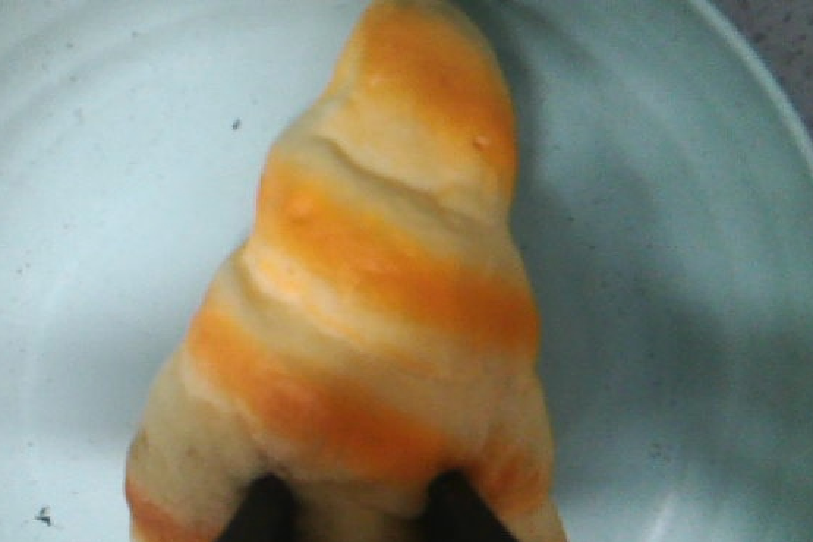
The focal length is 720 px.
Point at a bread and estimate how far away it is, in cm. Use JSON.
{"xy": [355, 359], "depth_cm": 10.3}
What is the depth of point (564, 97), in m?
0.128
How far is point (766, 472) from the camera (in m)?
0.145
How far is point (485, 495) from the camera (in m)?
0.113
